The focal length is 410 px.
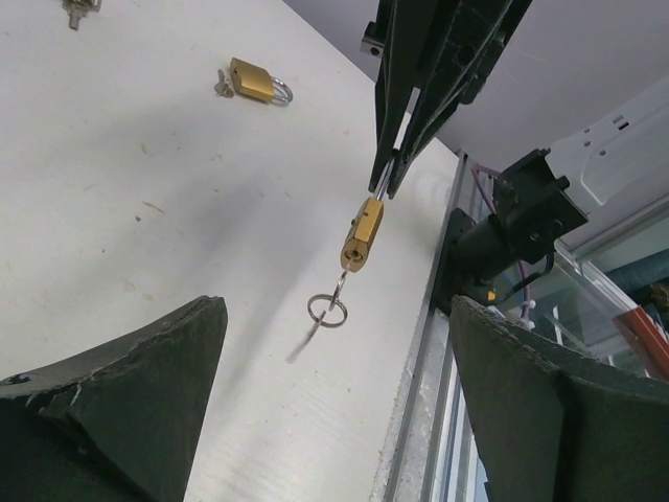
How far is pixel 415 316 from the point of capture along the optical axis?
391mm

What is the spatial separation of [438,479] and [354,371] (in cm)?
10.1

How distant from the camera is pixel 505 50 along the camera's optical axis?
622 mm

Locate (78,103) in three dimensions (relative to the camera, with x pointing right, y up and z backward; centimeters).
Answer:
(-19.3, 11.4, -30.5)

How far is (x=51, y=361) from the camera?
0.20 m

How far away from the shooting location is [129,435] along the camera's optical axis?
0.08m

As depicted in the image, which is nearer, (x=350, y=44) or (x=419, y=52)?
(x=419, y=52)

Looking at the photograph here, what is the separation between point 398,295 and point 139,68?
314 mm

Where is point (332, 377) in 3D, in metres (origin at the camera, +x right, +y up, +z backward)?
(-0.002, -0.089, -0.298)

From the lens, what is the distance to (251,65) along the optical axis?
443mm

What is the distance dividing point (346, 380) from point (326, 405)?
0.091 feet

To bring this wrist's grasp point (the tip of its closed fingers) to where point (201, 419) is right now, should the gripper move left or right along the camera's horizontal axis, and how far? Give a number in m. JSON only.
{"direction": "left", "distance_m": 0.041}

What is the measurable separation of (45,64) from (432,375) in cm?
39.9

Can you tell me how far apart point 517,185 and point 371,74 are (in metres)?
0.38

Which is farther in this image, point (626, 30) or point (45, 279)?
point (626, 30)

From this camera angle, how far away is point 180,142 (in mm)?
342

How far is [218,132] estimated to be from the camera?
376 mm

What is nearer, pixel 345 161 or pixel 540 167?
pixel 540 167

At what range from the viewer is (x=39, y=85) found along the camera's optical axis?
29.4 cm

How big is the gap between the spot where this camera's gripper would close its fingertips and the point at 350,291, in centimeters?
21.0

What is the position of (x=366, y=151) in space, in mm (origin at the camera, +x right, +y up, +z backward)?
(39, 131, -516)

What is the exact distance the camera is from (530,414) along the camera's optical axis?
0.09 metres

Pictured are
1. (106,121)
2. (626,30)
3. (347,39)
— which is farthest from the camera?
(347,39)

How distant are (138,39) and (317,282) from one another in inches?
11.40

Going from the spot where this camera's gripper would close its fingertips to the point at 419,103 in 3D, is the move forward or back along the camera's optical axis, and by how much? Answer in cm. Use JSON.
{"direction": "forward", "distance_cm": 6.0}

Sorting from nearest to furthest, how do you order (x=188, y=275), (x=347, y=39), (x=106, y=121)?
(x=188, y=275) < (x=106, y=121) < (x=347, y=39)

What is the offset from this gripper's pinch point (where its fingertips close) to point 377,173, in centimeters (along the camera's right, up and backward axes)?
(2.3, 6.3, -7.6)
